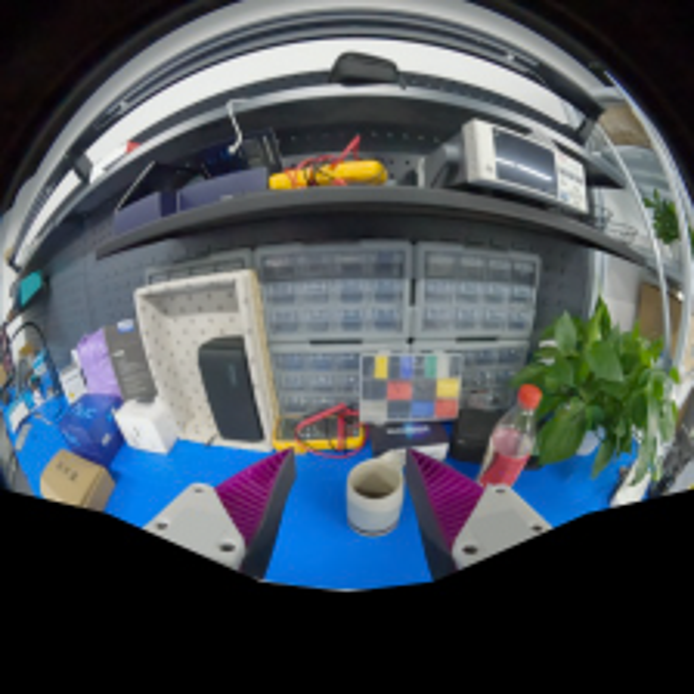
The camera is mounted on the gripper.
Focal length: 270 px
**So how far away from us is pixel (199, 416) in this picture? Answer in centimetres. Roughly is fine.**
57 cm.

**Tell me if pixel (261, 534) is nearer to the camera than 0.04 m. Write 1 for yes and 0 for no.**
0

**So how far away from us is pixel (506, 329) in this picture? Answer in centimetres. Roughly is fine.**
49 cm.

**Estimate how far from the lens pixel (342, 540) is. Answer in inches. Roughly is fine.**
13 in.

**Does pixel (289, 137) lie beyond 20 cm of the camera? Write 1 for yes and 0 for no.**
1

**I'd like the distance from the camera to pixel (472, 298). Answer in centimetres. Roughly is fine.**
47 cm.

